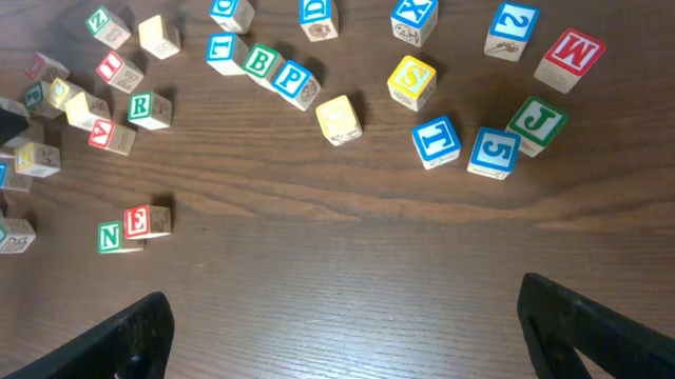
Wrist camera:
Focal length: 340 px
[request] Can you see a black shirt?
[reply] No.
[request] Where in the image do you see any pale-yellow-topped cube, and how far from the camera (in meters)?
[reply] 340,119, 0.293 m
